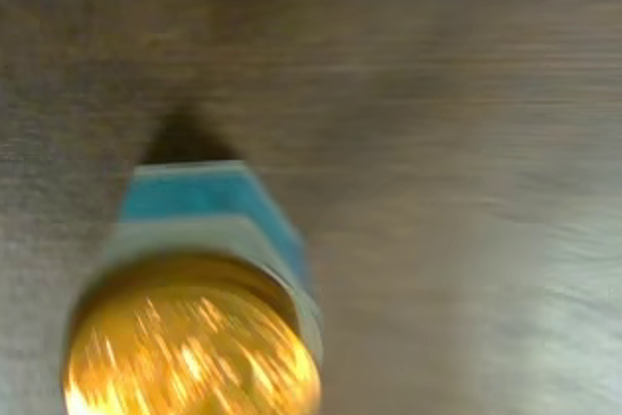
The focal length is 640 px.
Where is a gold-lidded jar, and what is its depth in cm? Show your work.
Location: (188, 370)
Edge pixels: (65, 397), (301, 338)
Size in the image = √((301 - 65)² + (397 - 338)²) = 243 px
True size ≈ 3.7 cm
Distance = focal length · true size / size in the image = 640 · 3.7 / 243 = 9.7 cm
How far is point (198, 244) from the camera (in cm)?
10.2
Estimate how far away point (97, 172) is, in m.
0.141
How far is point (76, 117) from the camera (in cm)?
13.5
